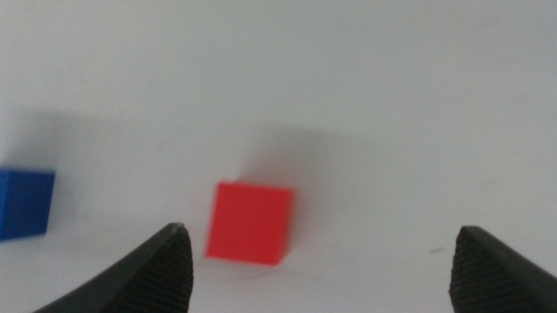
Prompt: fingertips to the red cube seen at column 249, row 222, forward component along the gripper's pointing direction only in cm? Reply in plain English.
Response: 12.7 cm forward.

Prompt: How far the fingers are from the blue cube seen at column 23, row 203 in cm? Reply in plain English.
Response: I estimate 28.3 cm.

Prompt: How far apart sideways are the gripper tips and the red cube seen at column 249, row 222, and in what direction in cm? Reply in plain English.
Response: Close to 3.6 cm left.

